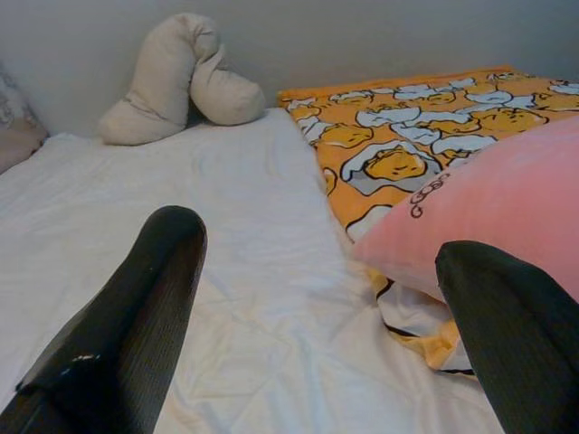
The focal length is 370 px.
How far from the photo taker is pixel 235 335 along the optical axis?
0.364 metres

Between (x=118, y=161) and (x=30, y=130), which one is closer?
(x=118, y=161)

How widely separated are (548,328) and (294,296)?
0.351 meters

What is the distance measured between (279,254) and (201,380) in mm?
197

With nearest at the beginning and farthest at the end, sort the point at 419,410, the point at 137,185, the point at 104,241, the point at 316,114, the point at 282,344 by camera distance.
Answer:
1. the point at 419,410
2. the point at 282,344
3. the point at 104,241
4. the point at 137,185
5. the point at 316,114

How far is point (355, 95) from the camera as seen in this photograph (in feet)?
3.787

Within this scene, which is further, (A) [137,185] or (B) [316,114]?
(B) [316,114]

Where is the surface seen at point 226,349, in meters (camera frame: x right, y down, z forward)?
(-0.063, 0.125, 0.350)

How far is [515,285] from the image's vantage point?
0.073 meters

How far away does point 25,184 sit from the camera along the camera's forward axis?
2.736 feet

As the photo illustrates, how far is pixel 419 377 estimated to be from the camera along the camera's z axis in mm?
296

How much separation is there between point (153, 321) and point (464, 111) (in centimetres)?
99.3

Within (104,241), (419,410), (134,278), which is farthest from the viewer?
(104,241)

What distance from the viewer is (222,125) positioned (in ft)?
3.508

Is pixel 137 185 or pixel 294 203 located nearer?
pixel 294 203

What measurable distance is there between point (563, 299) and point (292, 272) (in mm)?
382

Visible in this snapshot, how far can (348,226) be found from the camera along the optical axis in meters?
0.491

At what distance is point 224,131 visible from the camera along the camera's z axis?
39.84 inches

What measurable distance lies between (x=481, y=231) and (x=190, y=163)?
693mm

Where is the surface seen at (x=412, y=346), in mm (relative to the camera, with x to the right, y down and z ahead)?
(104, 111, 316)

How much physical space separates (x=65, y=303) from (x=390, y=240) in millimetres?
389

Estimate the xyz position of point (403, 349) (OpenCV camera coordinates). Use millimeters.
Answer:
(97, 115, 320)

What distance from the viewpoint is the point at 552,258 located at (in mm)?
223
